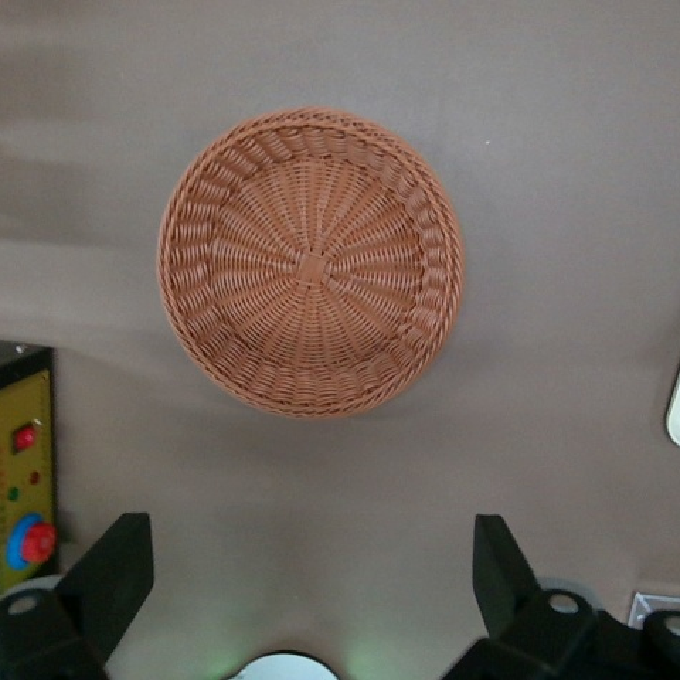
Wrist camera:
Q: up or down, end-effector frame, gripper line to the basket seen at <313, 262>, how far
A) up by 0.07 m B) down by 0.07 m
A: A
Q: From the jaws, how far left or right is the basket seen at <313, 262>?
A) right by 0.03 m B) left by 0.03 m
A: B
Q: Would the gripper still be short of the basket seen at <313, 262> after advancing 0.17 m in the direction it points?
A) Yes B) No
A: A
